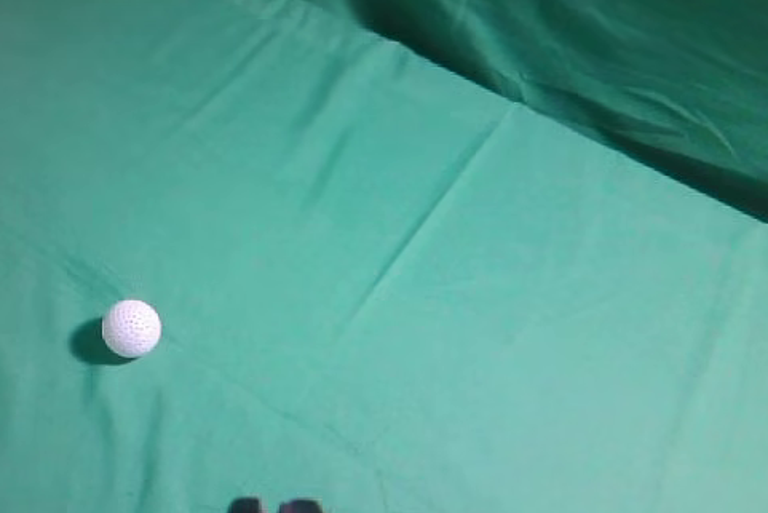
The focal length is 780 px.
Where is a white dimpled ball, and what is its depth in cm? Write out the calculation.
Location: (131, 326)
Edges: (111, 349), (153, 307)
Size in pixels = sqrt((153 - 111)^2 + (349 - 307)^2) = 59 px
True size ≈ 4.1 cm
Distance = focal length * true size / size in pixels = 780 * 4.1 / 59 = 54.2 cm
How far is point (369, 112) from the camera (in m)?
0.689
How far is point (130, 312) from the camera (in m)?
0.539
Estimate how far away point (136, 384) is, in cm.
55.4
